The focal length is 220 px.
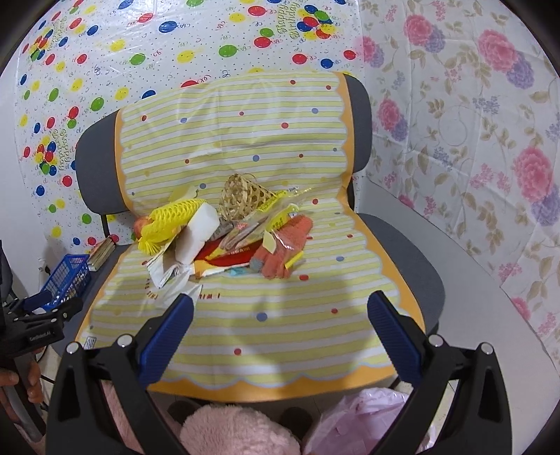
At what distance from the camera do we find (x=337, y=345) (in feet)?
0.815

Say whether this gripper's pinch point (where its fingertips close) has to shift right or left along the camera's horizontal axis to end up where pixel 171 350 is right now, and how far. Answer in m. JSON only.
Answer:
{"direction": "left", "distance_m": 0.050}

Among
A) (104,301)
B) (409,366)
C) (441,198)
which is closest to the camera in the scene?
(409,366)

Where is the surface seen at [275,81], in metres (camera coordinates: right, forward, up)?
(-0.007, 0.415, 0.368)

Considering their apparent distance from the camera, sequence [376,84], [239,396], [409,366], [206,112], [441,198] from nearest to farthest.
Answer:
[409,366] → [239,396] → [206,112] → [441,198] → [376,84]

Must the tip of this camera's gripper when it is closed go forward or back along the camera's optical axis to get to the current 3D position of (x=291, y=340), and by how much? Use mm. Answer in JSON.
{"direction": "forward", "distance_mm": 127}

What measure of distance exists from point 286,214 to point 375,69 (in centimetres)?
64.5

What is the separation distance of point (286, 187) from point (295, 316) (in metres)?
0.305

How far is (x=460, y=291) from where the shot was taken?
1.308ft

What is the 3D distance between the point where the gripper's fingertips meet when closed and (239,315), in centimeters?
18.1

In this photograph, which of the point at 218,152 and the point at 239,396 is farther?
the point at 218,152

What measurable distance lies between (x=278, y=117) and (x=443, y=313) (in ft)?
2.200

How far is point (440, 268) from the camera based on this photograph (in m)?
0.468

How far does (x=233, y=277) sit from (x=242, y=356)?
143 millimetres

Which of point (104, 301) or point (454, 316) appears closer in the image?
point (104, 301)

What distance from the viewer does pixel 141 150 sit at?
399 millimetres

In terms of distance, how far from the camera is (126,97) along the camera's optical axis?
0.414m

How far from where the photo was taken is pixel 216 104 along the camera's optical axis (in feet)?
1.303

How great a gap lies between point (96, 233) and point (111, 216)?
115mm

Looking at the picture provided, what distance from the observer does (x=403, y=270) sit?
0.373 m

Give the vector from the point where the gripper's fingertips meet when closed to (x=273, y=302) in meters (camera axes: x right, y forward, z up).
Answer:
(-0.009, 0.182, -0.063)

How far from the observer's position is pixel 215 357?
22.8cm

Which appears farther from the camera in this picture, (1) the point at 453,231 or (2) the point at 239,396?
(1) the point at 453,231

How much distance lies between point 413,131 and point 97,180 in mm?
888

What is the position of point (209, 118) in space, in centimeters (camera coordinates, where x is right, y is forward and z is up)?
(-15.1, 40.1, 25.4)

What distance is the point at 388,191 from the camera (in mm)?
646

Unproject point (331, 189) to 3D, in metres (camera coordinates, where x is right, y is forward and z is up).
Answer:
(0.128, 0.505, 0.113)
